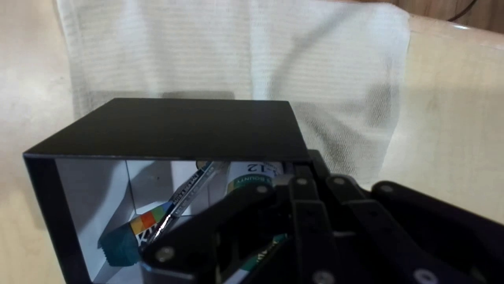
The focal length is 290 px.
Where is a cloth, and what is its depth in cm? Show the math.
Pixel: (180, 47)
Edges: (71, 79), (399, 95)
Size in the image = √((399 − 71)² + (95 − 79)²) = 328 px
Physical size ≈ 34.9 cm
Depth = focal length × physical size / size in the image = 290 × 34.9 / 328 = 30.9 cm
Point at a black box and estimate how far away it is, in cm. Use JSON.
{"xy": [169, 128], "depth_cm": 17.9}
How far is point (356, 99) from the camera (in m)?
0.33
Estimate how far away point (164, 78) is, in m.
0.29
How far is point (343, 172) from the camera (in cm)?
33.5
